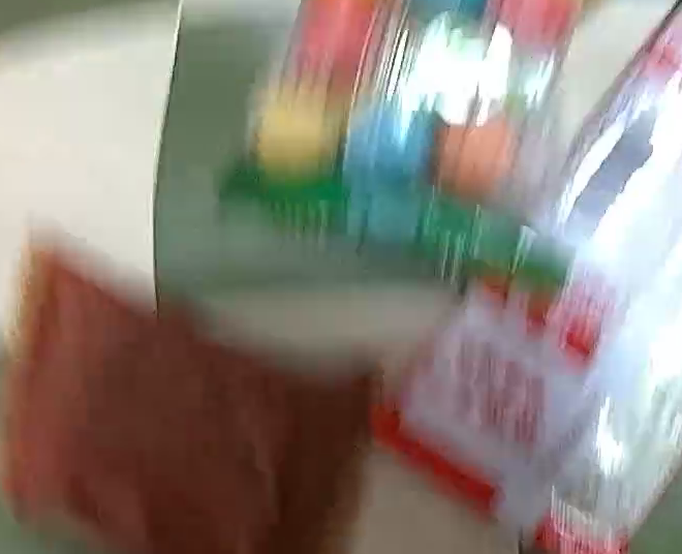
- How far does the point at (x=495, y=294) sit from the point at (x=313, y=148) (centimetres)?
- 4.8 cm
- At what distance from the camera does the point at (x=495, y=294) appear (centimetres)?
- 12.0 cm
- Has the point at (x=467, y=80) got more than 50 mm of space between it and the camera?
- Yes
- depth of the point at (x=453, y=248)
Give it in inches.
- 4.8 in
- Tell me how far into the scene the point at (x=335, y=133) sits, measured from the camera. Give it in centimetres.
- 13.0 cm
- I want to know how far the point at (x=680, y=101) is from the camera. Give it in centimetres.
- 11.7 cm
